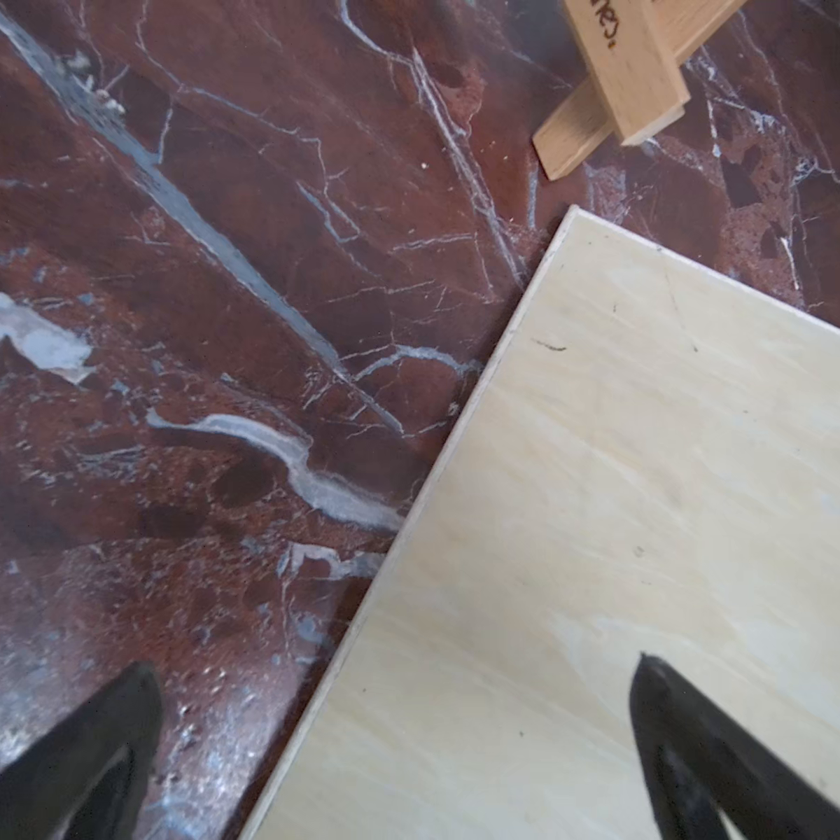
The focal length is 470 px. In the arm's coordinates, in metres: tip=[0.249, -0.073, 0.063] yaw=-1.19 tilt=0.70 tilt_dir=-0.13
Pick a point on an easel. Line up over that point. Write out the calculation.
Easel: at (635, 36)
Spot straight below the gripper: (324, 615)
Offset right in the image ≈ 0.076 m
Offset up in the image ≈ 0.161 m
Image right, in the arm's axes = (cos(yaw), sin(yaw)) = (cos(-1.19), sin(-1.19)) = (0.372, -0.928)
Image up, in the arm's axes = (-sin(yaw), cos(yaw)) = (0.928, 0.372)
Move = offset right × image right + offset up × image up = 0.076 × (0.372, -0.928) + 0.161 × (0.928, 0.372) = (0.178, -0.011) m
New position = tip + move = (0.249, -0.073) + (0.178, -0.011) = (0.427, -0.084) m
Length of the move = √(0.178² + (-0.011)²) = 0.178 m
Lined up before moving (within 0.02 m)? 0.178 ≥ 0.02, so no
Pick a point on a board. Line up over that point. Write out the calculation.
Board: at (715, 491)
Spot straight below the gripper: (324, 615)
Offset right in the image ≈ 0.161 m
Offset up in the image ≈ 0.034 m
Image right, in the arm's axes = (cos(yaw), sin(yaw)) = (cos(-1.19), sin(-1.19)) = (0.372, -0.928)
Image up, in the arm's axes = (-sin(yaw), cos(yaw)) = (0.928, 0.372)
Move = offset right × image right + offset up × image up = 0.161 × (0.372, -0.928) + 0.034 × (0.928, 0.372) = (0.091, -0.137) m
New position = tip + move = (0.249, -0.073) + (0.091, -0.137) = (0.340, -0.210) m
Length of the move = √(0.091² + (-0.137)²) = 0.164 m
Lined up before moving (within 0.02 m)? 0.164 ≥ 0.02, so no
